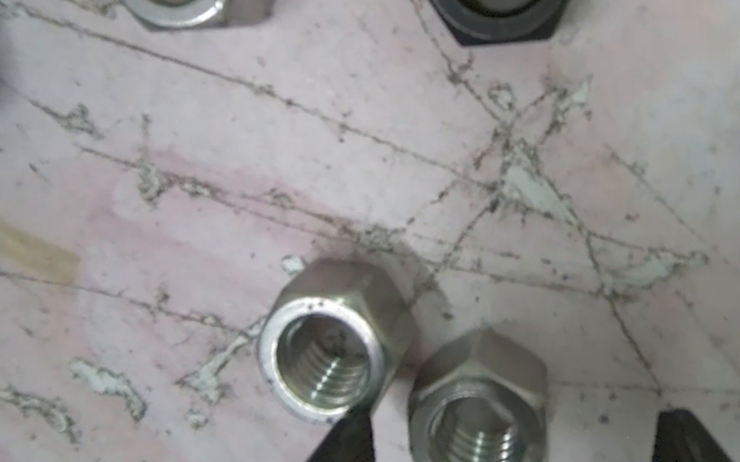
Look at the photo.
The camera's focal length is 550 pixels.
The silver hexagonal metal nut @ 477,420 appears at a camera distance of 10.5 centimetres.
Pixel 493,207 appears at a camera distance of 9.6 centimetres.
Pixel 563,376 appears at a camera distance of 10.2 centimetres.
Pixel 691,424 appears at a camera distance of 8.4 centimetres.
